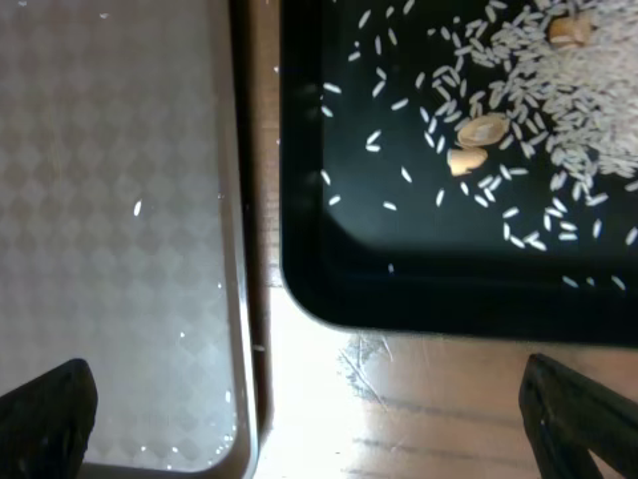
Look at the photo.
1. On the wrist camera, does the arm need to shift up or down to be pointed dead at the rice scraps at (622, 92)?
Options: up | down
up
2. What distance along the pointing axis separates the jaws from the rice scraps at (622, 92)?
Options: 151 millimetres | 100 millimetres
100 millimetres
3. Relative to my fingertips, how far to the side is the rice scraps at (622, 92)?
Options: left 123 millimetres | right 123 millimetres
right 123 millimetres
